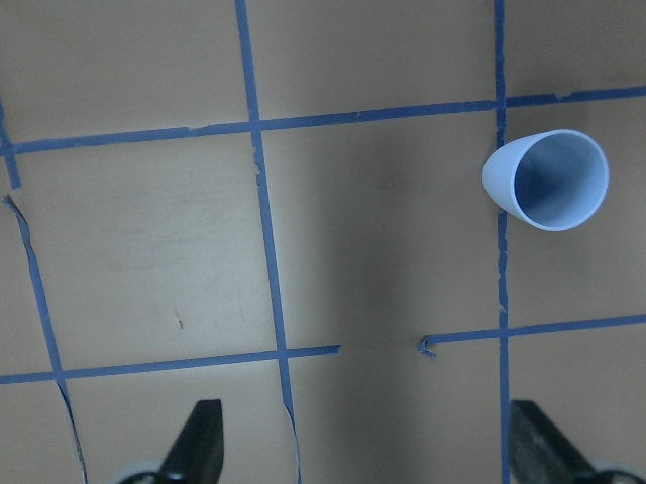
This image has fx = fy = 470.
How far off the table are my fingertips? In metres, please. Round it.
0.33m
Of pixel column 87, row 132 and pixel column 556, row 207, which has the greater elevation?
Pixel column 556, row 207
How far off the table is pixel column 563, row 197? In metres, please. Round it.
0.04m
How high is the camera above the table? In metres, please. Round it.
0.47m
